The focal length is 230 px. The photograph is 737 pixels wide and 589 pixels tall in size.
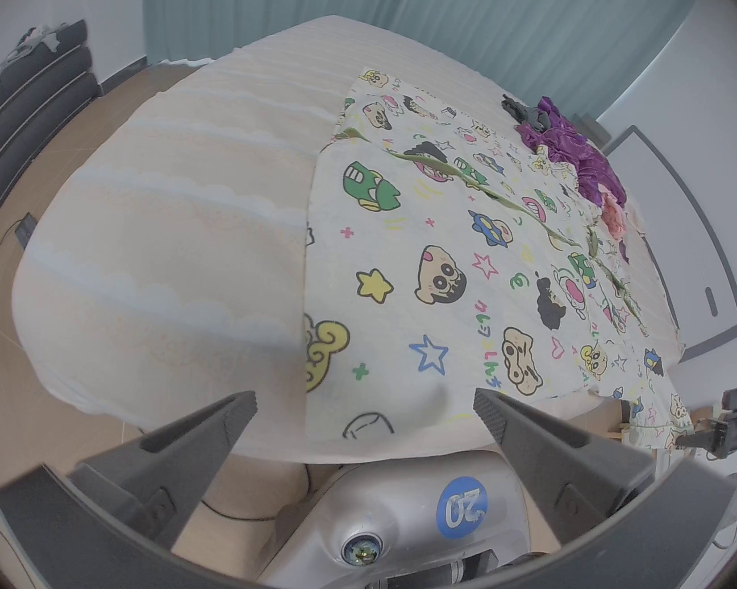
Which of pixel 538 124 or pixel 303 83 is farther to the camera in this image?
pixel 538 124

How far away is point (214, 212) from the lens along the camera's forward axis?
0.403 ft

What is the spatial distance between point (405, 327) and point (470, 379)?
5.7 cm

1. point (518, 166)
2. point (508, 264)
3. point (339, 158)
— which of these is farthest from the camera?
point (518, 166)

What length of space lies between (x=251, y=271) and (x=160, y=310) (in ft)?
0.177

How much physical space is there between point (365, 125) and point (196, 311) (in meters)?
0.217

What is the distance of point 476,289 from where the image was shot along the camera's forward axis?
165 millimetres

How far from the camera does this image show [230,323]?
0.105 metres

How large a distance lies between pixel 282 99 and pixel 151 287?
0.242m

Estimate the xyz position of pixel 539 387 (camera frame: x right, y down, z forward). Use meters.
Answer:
(0.140, 0.078, 0.158)

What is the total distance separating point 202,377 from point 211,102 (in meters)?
0.266

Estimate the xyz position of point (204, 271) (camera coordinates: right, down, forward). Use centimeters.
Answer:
(-8.8, -1.2, 10.9)

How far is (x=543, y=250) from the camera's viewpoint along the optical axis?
0.220 metres

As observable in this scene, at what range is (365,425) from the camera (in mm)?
115

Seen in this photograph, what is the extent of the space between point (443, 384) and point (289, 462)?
0.319ft

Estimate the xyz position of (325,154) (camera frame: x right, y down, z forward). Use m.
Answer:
(-0.035, -0.113, 0.166)

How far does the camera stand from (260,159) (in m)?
0.152

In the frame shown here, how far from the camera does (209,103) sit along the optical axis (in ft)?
0.541

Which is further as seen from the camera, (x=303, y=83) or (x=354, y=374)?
(x=303, y=83)

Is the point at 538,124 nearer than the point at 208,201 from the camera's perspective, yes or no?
No

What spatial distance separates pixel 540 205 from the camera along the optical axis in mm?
280

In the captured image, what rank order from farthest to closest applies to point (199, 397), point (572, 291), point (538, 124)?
point (538, 124)
point (572, 291)
point (199, 397)

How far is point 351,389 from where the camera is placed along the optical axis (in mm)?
116
